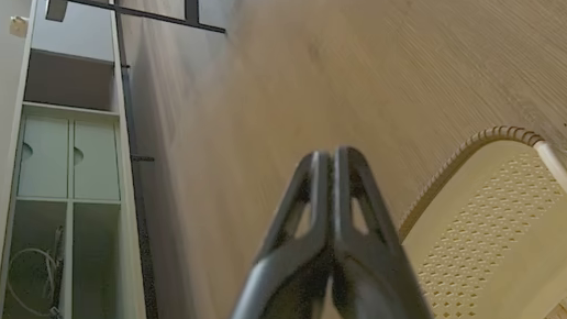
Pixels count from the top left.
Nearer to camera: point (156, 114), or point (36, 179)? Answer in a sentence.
I'd say point (36, 179).
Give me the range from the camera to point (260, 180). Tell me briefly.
Approximately 1.23 m.
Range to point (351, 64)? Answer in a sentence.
I'd estimate 0.92 m.
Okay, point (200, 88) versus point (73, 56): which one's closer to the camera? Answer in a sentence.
The closer one is point (200, 88).
